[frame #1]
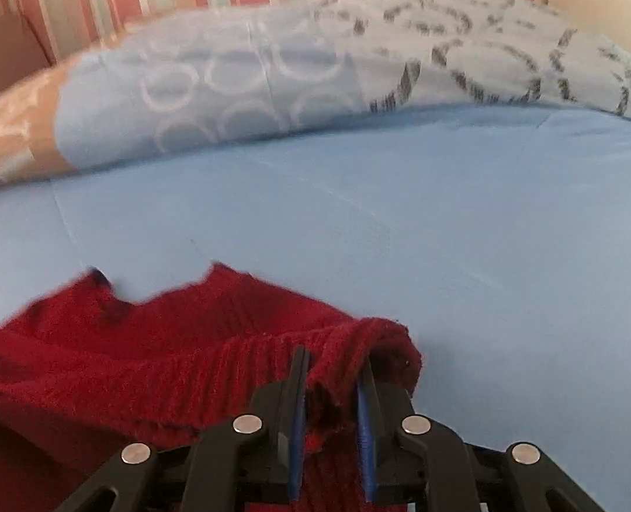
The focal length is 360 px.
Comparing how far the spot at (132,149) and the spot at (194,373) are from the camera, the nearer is the spot at (194,373).
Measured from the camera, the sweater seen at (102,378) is 195 mm away.
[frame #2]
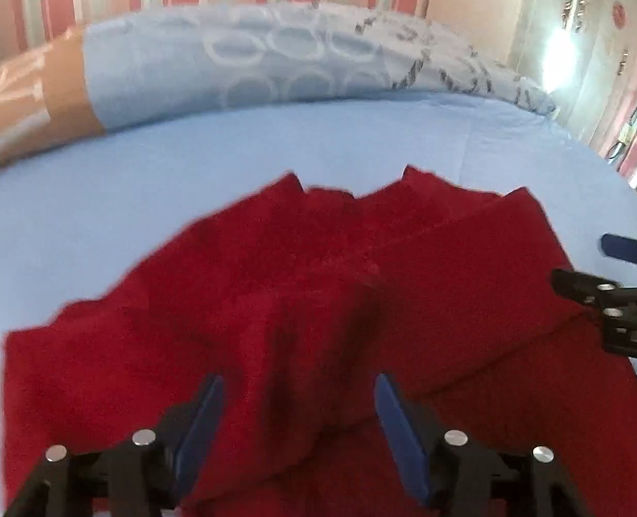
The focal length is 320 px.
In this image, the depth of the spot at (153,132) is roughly 384 mm.
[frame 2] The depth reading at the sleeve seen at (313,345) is 170 mm.
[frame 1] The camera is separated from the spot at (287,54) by 424 mm.
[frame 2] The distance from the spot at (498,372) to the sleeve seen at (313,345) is 131 mm.
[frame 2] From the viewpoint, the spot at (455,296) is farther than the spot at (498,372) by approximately 29 mm.
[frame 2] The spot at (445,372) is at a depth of 177 mm.
